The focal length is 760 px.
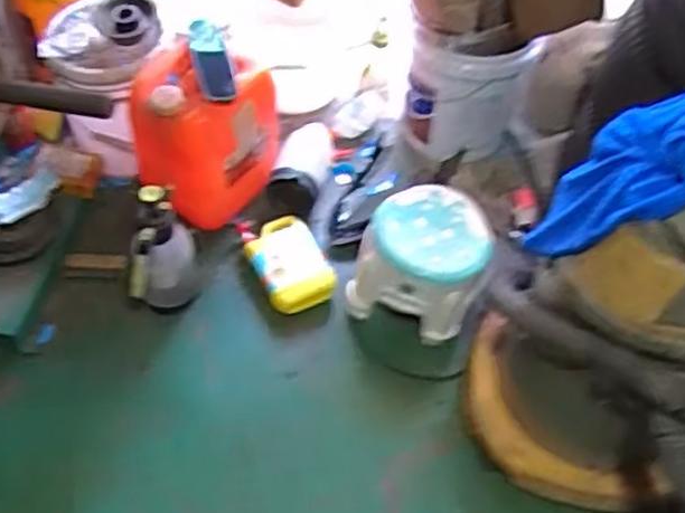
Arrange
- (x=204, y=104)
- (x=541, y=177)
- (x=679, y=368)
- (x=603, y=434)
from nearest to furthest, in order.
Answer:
(x=679, y=368) < (x=603, y=434) < (x=204, y=104) < (x=541, y=177)

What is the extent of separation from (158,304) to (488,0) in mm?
916

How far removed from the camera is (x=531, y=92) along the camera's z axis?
1884 millimetres

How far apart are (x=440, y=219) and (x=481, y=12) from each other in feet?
1.381

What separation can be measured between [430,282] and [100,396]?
71.4cm

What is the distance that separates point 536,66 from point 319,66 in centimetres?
51.5

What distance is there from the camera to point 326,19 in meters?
1.780

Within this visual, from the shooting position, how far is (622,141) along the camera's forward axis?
1072 mm

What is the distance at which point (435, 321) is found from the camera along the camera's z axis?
1585 mm

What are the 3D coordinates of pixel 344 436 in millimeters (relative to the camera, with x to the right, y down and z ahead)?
(-4, 353, 1560)

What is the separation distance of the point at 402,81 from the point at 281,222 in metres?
0.560

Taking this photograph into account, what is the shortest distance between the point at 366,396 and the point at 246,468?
28.2cm

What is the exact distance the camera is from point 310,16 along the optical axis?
1.774 m

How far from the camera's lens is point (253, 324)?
1.679 metres

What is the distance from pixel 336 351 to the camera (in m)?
1.663

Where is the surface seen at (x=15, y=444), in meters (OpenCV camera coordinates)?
(-0.654, 0.376, 1.479)

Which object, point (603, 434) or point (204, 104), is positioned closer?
point (603, 434)

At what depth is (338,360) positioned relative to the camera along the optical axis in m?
1.655

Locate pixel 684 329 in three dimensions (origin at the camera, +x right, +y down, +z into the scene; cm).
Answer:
(42.6, 8.9, 105.7)

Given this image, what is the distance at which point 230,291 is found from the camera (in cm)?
171.8

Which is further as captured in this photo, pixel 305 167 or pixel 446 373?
pixel 305 167

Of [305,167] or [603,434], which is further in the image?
[305,167]

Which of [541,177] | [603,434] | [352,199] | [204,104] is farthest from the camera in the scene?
[541,177]
